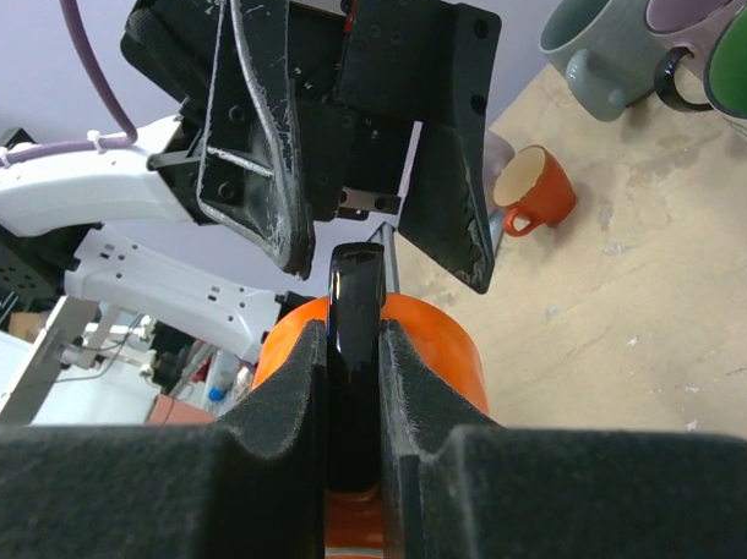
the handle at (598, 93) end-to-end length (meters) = 0.06
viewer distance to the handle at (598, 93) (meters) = 0.45
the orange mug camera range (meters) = 0.45
